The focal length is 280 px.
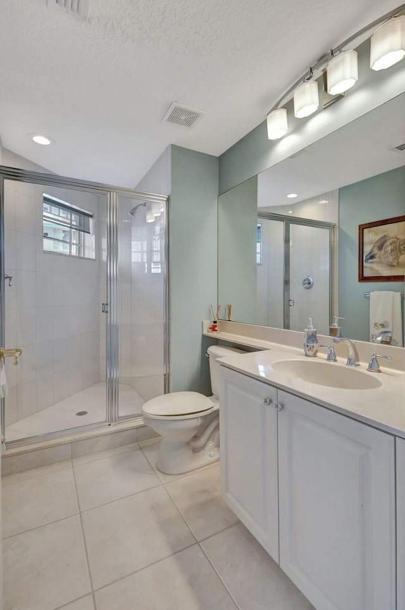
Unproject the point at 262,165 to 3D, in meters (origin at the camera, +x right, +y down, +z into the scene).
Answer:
(0.43, -1.00, 2.02)

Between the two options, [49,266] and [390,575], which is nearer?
[390,575]

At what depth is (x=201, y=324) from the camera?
249 cm

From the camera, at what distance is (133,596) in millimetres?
1095

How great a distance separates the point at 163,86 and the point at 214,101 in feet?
1.07

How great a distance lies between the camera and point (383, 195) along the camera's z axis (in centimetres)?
134

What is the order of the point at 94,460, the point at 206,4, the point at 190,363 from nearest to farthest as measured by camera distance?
1. the point at 206,4
2. the point at 94,460
3. the point at 190,363

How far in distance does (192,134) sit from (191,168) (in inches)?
11.2

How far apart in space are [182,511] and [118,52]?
7.88ft

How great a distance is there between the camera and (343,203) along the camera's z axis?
1507mm

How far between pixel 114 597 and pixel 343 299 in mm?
1656

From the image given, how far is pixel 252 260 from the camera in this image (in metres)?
2.22

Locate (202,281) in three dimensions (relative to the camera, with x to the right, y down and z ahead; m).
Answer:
(0.00, -0.20, 2.48)

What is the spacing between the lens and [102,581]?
1.15m

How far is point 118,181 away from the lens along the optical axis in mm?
3135

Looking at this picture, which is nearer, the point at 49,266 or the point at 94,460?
the point at 94,460

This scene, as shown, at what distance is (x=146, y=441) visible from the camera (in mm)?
2273

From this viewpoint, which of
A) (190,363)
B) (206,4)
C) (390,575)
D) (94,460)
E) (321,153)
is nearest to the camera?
(390,575)

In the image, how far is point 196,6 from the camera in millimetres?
1189

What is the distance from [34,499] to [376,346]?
2.05 meters

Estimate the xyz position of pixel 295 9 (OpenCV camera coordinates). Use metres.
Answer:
(0.40, -1.25, 1.20)

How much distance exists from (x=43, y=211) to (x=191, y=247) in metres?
1.35

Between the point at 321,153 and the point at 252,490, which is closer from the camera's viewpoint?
the point at 252,490
